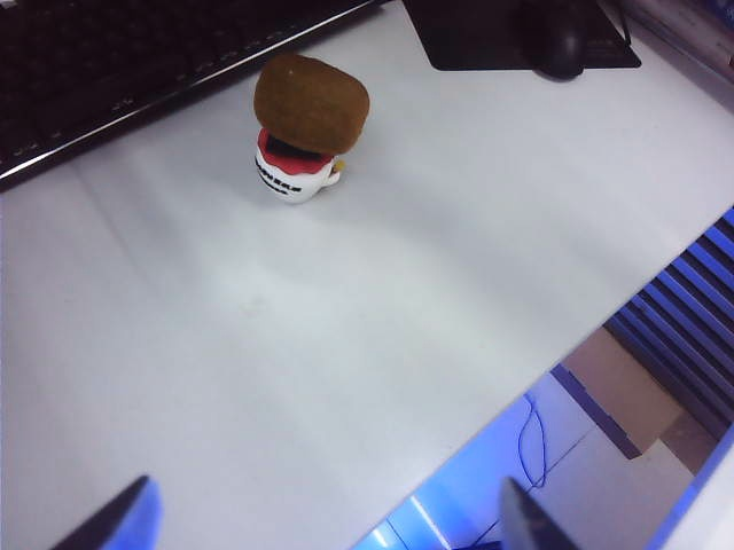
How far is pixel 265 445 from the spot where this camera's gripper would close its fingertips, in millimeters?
212

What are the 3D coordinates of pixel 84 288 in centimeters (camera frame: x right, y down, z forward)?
(-17.9, 0.7, 32.0)

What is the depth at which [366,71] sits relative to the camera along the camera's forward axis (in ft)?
1.581

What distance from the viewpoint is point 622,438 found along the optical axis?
3.885 ft

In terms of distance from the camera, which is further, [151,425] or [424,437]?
[424,437]

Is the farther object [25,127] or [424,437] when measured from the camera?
[25,127]

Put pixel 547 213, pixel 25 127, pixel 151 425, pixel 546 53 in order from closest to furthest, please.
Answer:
pixel 151 425 → pixel 25 127 → pixel 547 213 → pixel 546 53

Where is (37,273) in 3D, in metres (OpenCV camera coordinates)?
(-0.207, -0.002, 0.319)

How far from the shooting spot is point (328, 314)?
34.2cm

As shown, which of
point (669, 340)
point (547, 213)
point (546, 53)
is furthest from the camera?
point (669, 340)

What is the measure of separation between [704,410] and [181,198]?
122.6cm

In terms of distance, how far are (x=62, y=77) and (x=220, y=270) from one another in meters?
0.172

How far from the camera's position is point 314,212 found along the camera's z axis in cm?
38.5

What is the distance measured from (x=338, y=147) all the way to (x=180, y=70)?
16.0 cm

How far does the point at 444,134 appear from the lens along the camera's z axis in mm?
457

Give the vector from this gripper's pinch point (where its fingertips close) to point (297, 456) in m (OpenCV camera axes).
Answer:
(-0.035, 0.063, 0.197)

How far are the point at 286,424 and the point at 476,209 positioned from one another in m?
0.226

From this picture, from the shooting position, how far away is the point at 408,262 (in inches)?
14.86

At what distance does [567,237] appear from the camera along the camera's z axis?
420 mm

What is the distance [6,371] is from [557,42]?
0.531m

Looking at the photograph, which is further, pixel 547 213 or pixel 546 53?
pixel 546 53

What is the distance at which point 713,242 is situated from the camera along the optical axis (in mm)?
978

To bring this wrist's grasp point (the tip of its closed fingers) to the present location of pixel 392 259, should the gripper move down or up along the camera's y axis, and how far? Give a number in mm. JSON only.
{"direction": "up", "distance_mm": 50}

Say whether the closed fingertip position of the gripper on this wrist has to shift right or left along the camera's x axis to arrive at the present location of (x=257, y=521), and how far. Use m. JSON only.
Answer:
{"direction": "left", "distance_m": 0.053}

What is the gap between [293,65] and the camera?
0.992ft

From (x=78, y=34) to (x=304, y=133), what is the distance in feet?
0.660

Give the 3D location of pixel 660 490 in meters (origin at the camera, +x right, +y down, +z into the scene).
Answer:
(0.634, 0.481, 1.171)
